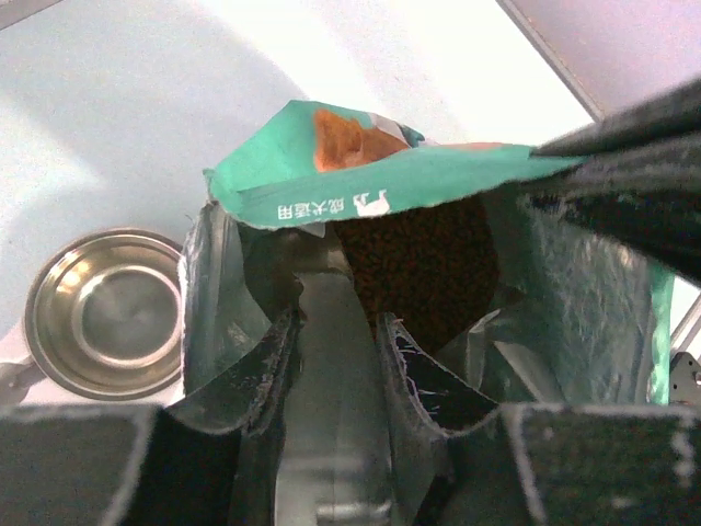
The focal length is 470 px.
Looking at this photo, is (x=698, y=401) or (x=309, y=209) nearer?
(x=309, y=209)

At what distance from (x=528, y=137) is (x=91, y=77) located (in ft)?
1.578

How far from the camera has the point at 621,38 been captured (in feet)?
1.961

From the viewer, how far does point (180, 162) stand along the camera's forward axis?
44.6 centimetres

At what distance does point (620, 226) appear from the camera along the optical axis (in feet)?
0.360

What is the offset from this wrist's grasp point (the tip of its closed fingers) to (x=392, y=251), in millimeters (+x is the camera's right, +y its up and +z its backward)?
(19, 23, -36)

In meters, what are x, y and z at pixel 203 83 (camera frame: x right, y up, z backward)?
(-0.147, 0.178, -0.467)

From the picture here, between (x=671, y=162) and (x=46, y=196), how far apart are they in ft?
1.504

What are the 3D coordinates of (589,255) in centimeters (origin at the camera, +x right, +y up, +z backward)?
(8.1, 0.2, -15.9)

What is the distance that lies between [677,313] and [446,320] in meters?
0.557

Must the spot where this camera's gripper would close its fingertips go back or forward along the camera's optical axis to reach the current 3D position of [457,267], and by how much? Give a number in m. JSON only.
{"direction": "forward", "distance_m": 0.040}

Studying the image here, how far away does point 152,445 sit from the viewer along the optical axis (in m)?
0.038

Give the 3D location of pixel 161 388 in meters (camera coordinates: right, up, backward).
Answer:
(-0.147, -0.097, -0.363)

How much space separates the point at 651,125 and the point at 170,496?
10.4 centimetres

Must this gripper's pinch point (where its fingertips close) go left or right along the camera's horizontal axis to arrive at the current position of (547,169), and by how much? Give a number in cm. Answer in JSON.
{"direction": "right", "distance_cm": 4.9}

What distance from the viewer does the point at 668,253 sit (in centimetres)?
11.0

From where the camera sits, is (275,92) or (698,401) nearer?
(275,92)

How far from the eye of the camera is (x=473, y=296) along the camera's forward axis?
0.189 meters

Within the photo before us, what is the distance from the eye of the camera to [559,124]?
59.4 cm

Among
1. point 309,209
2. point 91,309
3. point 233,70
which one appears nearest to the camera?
point 309,209

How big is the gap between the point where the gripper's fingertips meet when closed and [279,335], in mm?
34

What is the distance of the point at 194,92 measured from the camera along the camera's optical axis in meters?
0.463

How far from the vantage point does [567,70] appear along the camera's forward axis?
25.60 inches

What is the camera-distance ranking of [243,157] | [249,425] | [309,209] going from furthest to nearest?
[243,157] → [309,209] → [249,425]

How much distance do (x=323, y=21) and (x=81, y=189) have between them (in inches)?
12.19

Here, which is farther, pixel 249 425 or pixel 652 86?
pixel 652 86

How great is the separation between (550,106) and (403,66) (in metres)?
0.202
